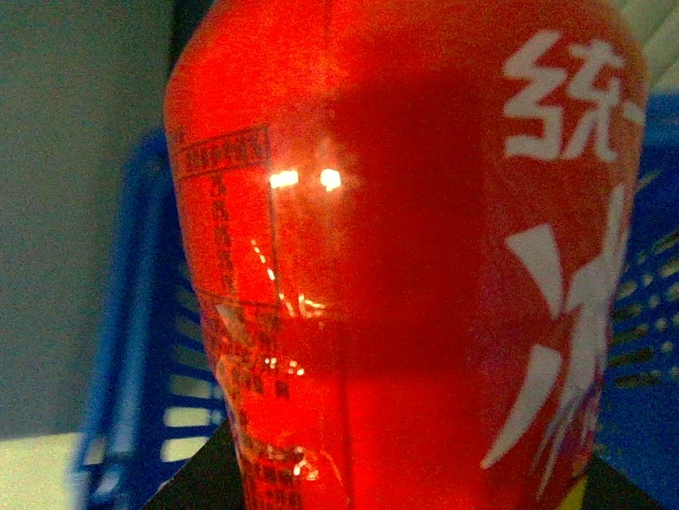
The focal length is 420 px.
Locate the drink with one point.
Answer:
(403, 266)

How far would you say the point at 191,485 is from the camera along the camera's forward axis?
0.229 ft

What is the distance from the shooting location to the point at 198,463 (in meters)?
0.075
